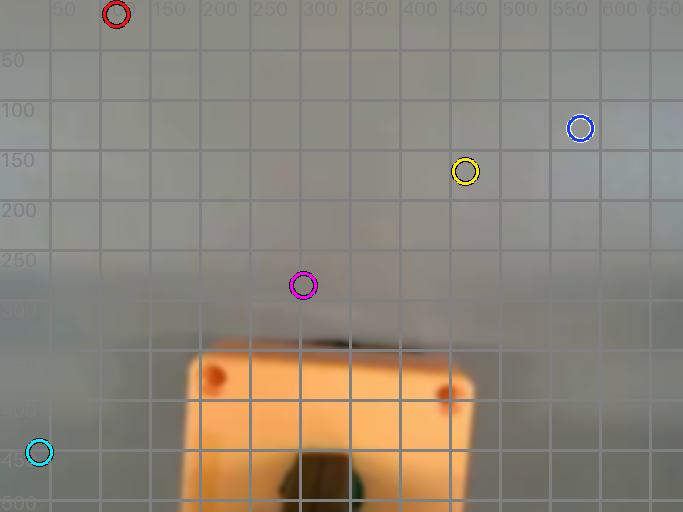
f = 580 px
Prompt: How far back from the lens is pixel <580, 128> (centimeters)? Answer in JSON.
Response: {"answer_cm": 22.2}

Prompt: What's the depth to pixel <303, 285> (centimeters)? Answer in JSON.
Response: {"answer_cm": 22.6}

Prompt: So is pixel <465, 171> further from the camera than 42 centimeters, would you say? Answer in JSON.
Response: {"answer": false}

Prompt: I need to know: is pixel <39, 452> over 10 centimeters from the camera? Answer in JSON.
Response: {"answer": true}

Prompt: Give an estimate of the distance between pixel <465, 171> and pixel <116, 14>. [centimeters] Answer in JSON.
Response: {"answer_cm": 14.4}

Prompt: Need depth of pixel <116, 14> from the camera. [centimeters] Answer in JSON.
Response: {"answer_cm": 22.6}

